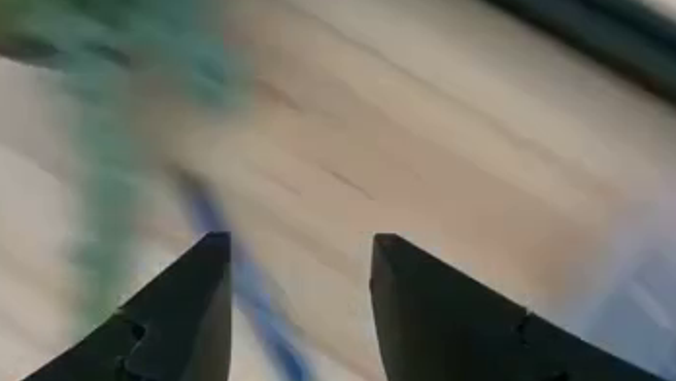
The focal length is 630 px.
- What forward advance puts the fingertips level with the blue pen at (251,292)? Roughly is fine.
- About 92 mm
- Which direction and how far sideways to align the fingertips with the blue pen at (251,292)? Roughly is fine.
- Left by 10 mm
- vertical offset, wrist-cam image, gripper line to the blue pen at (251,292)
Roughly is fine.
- Down by 68 mm
